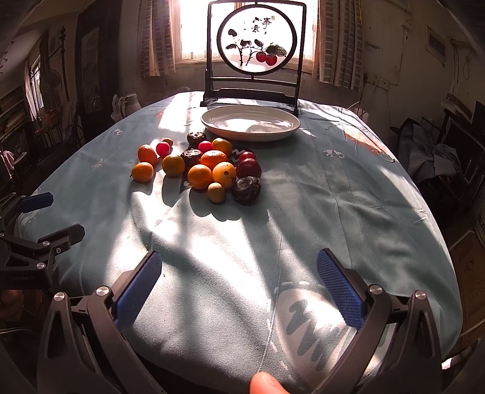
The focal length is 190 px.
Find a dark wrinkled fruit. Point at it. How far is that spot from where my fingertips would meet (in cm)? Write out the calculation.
Where the fingertips would meet: at (241, 249), depth ~ 12.9 cm
Dark wrinkled fruit: at (246, 189), depth ~ 25.4 cm
Forward = object depth - fingertip depth = 25.4 - 12.9 = 12.5 cm
Right of the fingertips ~ 0.7 cm
Down from the fingertips ~ -4.8 cm
Straight-line distance = sqrt(forward**2 + right**2 + down**2) = sqrt(12.5**2 + 0.7**2 + (-4.8)**2) = 13.4 cm
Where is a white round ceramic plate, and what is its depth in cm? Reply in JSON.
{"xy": [256, 123], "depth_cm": 48.8}
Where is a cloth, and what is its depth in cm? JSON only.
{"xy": [239, 301], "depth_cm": 14.4}
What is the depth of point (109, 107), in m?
1.22
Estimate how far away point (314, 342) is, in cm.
11.3
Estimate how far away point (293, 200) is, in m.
0.27
